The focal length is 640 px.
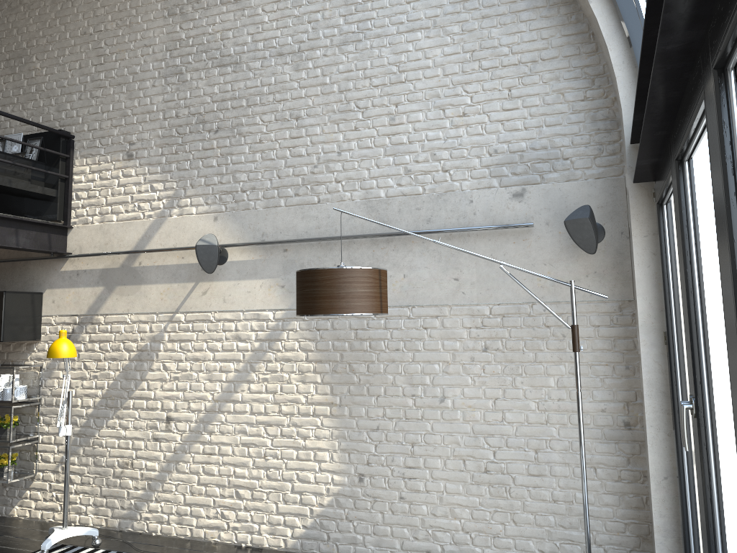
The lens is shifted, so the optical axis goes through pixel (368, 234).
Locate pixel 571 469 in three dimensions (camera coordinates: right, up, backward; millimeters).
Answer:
(1264, -1459, -3974)

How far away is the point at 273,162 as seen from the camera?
498 centimetres

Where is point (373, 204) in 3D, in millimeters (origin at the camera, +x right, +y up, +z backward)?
(39, 226, -4646)

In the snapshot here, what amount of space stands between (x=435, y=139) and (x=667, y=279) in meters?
1.83

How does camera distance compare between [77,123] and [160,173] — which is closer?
[160,173]

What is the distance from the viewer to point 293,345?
15.5 feet

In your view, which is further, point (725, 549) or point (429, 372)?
point (429, 372)

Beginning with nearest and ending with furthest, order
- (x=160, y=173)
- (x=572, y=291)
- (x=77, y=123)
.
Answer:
(x=572, y=291), (x=160, y=173), (x=77, y=123)

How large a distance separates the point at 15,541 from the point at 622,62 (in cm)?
552

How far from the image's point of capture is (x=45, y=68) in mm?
5991

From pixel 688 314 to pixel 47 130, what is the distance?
5.16 meters

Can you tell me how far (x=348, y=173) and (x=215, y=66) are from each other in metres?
1.57

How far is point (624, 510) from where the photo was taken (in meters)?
3.84

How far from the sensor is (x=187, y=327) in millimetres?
5084

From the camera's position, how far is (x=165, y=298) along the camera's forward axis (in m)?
5.19

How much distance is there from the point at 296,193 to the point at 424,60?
1380mm

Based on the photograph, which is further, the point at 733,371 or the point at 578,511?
the point at 578,511

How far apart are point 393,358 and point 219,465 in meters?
1.63

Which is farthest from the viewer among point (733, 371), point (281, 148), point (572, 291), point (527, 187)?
point (281, 148)

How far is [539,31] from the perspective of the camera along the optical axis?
4.37m

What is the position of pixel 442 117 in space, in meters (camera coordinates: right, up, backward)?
(0.53, 0.84, -4.54)

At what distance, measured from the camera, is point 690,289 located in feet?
8.06

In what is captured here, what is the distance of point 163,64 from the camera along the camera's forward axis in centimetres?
549
